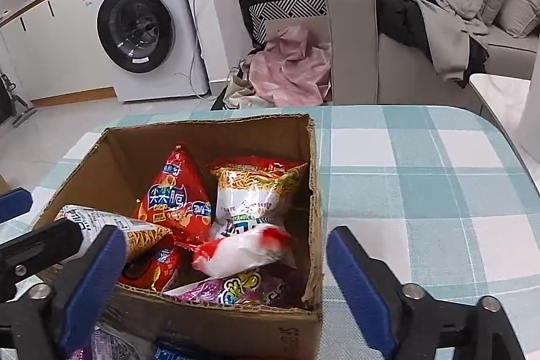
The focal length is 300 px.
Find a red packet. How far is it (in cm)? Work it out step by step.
Position in the image: (175, 202)
Endpoints: (154, 179), (211, 214)
Apparent size = sqrt((211 - 154)^2 + (214 - 179)^2) = 67 px
True size: about 5.5 cm
Depth = focal length * true size / apparent size = 300 * 5.5 / 67 = 24.6 cm
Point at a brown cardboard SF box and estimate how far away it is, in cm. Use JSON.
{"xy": [118, 170], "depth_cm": 29.6}
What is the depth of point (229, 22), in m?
1.877
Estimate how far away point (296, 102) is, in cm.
154.6
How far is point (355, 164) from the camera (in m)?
0.324
